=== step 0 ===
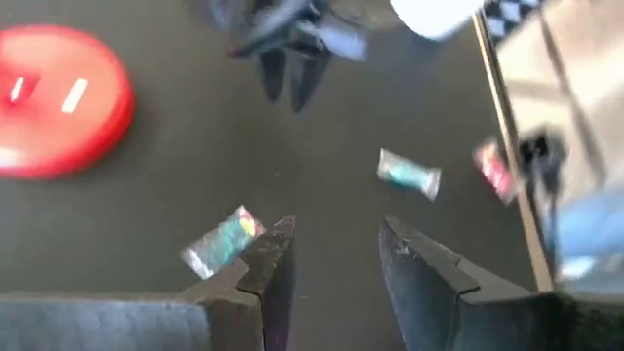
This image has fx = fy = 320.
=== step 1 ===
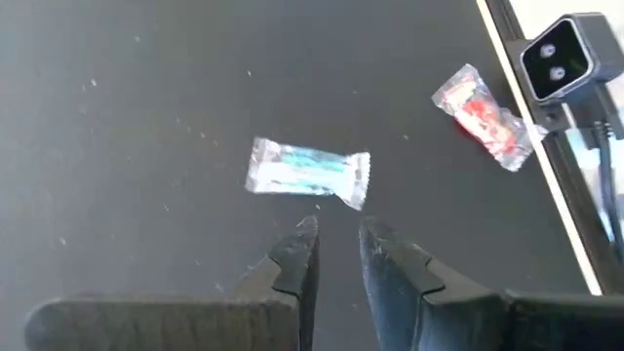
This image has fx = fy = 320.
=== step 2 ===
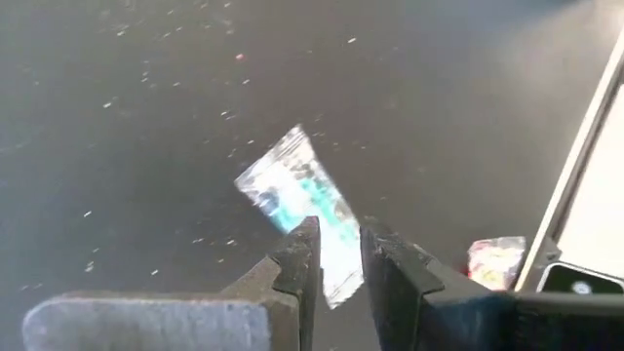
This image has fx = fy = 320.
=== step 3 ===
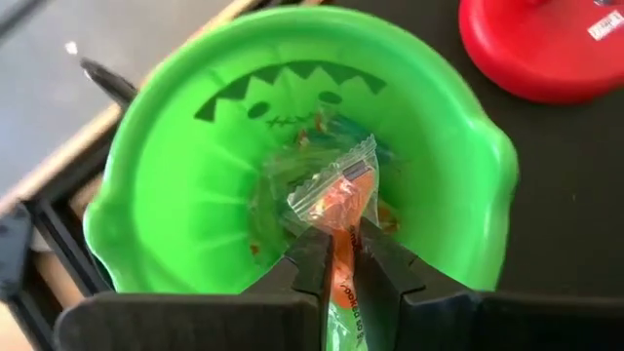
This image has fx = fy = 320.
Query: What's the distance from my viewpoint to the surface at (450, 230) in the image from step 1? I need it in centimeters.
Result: 21.2 cm.
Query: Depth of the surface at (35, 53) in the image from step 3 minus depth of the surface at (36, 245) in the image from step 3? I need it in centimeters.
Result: 4.2 cm.
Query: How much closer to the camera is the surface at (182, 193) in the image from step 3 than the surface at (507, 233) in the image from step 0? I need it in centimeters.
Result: 22.1 cm.
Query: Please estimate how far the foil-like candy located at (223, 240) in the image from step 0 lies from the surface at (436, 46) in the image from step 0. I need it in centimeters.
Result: 42.7 cm.
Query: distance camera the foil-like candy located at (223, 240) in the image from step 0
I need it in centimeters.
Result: 30.7 cm.
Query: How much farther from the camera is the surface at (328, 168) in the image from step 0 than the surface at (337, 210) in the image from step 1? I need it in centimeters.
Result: 15.3 cm.
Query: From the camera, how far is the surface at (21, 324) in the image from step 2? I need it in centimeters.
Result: 10.8 cm.
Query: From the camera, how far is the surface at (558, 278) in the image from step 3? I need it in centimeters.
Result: 23.9 cm.
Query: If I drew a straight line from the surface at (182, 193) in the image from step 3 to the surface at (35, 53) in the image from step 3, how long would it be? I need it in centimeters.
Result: 27.7 cm.
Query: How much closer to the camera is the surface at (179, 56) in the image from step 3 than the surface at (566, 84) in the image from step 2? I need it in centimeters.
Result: 9.5 cm.
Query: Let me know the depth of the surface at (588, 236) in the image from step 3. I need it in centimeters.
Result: 24.0 cm.
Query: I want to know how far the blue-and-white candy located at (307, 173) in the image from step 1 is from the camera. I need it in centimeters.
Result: 21.5 cm.
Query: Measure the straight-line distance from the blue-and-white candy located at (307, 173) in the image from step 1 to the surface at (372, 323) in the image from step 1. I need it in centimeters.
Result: 10.4 cm.
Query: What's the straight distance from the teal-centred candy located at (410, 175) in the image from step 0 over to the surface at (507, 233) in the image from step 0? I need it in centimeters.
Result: 14.5 cm.
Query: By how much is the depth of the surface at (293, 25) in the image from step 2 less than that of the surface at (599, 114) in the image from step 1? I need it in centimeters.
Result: 5.7 cm.
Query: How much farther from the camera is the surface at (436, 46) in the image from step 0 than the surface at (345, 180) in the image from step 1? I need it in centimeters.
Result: 27.5 cm.
